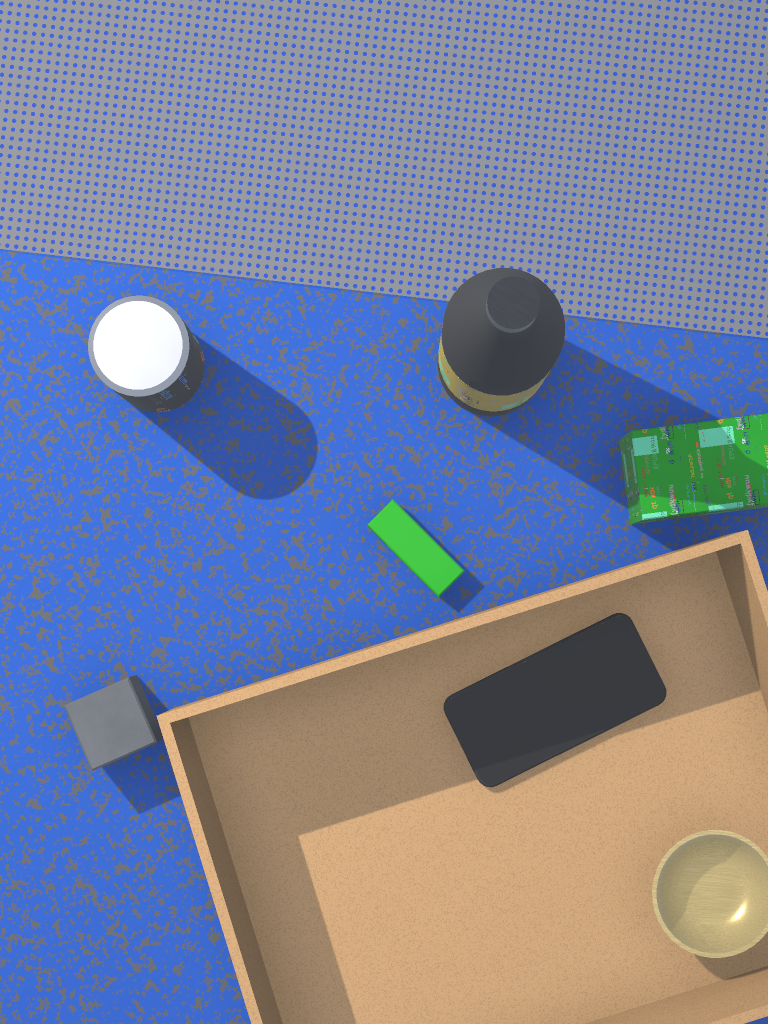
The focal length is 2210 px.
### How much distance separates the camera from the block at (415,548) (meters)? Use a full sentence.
From the lens, the block at (415,548) is about 1.53 m away.

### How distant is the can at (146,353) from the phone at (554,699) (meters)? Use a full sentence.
The can at (146,353) lies at a distance from the phone at (554,699) of about 0.37 m.

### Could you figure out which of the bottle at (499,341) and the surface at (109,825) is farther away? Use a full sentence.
Given the bottle at (499,341) and the surface at (109,825), the farther one from the lens is the surface at (109,825).

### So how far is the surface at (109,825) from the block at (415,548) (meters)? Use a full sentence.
The distance of the surface at (109,825) from the block at (415,548) is about 0.29 m.

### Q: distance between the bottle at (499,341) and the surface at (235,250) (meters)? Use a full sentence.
The estimated distance from the surface at (235,250) to the bottle at (499,341) is 1.23 m.

